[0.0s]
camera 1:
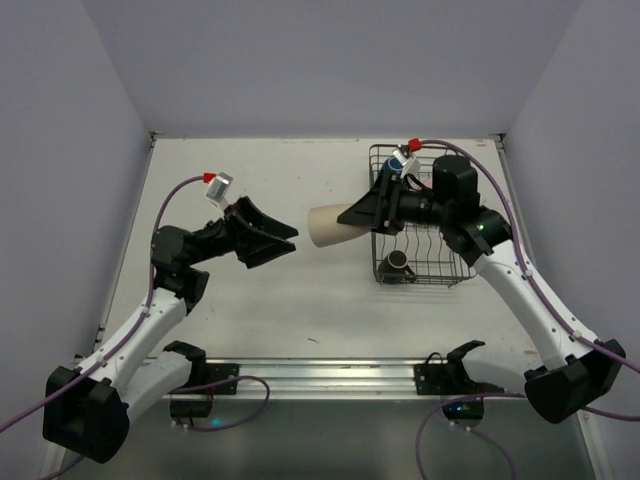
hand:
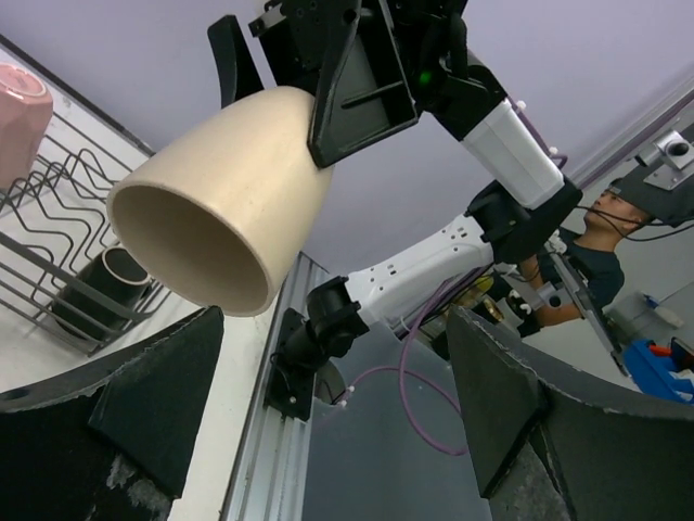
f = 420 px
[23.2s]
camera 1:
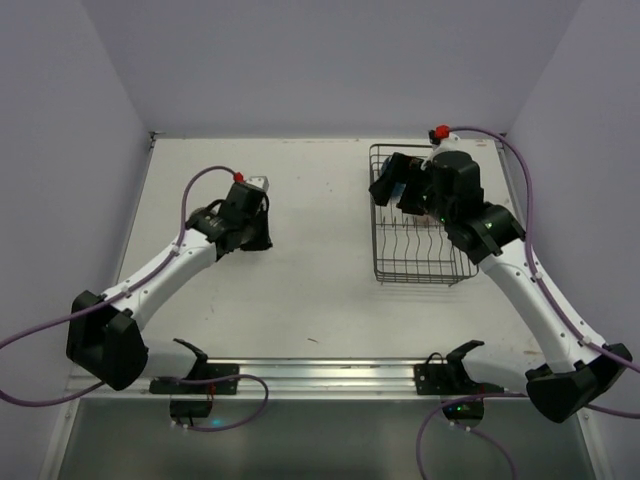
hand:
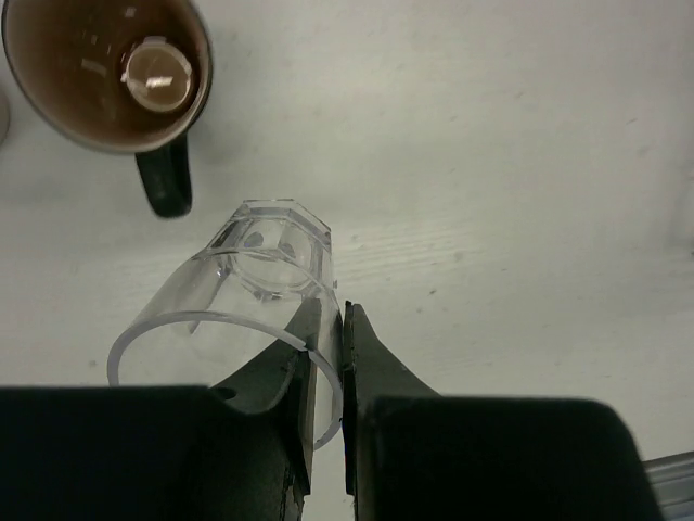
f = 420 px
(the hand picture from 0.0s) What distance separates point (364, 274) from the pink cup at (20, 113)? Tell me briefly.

The distance of point (364, 274) from the pink cup at (20, 113) is about 413 mm.

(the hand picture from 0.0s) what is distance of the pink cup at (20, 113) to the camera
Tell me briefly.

The range from the camera to the pink cup at (20, 113) is 413 mm.

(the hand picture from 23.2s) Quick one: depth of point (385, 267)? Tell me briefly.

The estimated depth of point (385, 267) from the camera is 280 mm.

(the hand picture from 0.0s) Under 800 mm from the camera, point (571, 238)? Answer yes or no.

no

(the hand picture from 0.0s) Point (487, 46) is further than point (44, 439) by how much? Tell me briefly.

Measured from the camera, point (487, 46) sits behind point (44, 439) by 612 mm.

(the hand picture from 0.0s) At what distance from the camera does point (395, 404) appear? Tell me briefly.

The z-distance from the camera to point (395, 404) is 765 mm.

